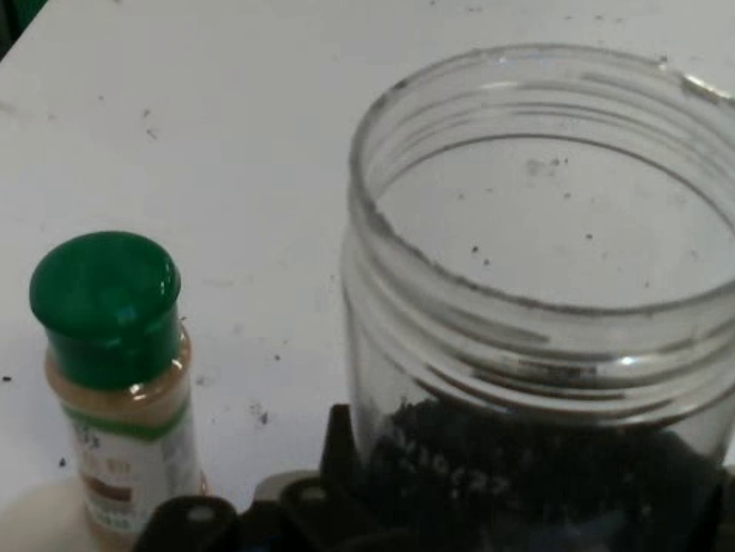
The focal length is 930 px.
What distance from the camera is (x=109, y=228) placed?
1.318 feet

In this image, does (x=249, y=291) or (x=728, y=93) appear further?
(x=728, y=93)

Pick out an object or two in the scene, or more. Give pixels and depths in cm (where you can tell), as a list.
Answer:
- jar (570, 364)
- spice bottle (119, 381): 23.5 cm

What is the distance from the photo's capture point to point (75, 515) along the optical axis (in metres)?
0.294

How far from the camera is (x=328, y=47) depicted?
0.526 meters

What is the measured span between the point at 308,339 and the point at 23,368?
10.6 centimetres

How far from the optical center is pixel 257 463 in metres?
0.311

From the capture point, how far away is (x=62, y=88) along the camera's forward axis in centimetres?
48.4

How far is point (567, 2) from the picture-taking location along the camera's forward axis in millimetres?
576

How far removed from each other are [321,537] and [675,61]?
0.462 metres

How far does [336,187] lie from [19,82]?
0.616 feet

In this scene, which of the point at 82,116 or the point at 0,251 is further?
the point at 82,116

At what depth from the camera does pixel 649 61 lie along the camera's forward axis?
525mm

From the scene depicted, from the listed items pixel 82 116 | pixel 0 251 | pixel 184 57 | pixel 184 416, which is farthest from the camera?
pixel 184 57

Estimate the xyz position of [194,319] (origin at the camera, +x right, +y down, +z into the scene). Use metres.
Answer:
(-0.068, 0.017, 0.362)

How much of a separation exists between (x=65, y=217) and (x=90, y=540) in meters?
0.167

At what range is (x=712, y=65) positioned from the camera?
524mm

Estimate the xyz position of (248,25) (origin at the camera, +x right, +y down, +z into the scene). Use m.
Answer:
(-0.069, -0.145, 0.542)
